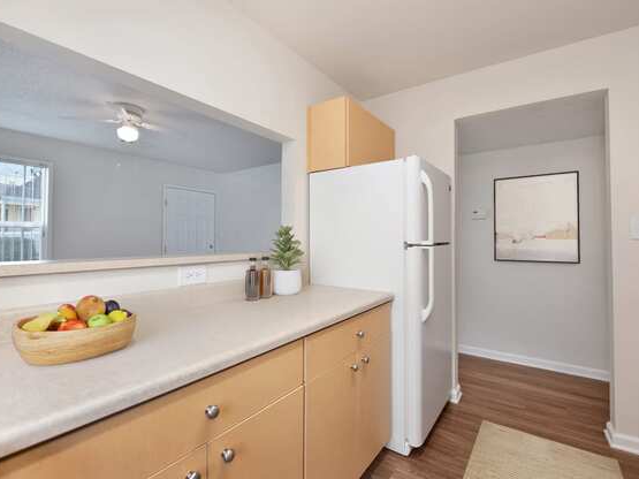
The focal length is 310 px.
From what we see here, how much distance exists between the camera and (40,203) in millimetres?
3890

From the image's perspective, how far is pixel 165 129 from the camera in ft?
11.4

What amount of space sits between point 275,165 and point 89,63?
4.08 meters

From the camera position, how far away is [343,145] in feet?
6.44

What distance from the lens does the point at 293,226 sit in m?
2.01

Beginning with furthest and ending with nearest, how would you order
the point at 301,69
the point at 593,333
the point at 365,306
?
the point at 593,333
the point at 301,69
the point at 365,306

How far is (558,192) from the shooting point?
2868 mm

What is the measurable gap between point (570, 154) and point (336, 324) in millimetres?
2936

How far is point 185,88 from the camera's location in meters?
1.42

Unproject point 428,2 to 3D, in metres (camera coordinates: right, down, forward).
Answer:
(0.57, -1.24, 1.62)

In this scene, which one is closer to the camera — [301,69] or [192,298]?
[192,298]

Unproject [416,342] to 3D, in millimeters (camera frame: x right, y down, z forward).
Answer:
(521, 555, 1663)

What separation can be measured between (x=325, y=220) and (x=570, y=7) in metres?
1.73

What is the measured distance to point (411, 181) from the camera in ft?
5.38

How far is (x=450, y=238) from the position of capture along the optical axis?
222 centimetres

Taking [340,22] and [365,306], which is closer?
[365,306]

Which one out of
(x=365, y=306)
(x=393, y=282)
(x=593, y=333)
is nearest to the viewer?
(x=365, y=306)

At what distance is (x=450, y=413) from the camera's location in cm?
212

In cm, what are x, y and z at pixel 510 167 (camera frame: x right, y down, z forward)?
(192, -72, 309)

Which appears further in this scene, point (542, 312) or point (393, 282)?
point (542, 312)

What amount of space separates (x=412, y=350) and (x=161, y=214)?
187 inches

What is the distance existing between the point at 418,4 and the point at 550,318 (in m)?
2.88

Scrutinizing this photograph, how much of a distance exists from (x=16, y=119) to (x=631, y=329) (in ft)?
17.8
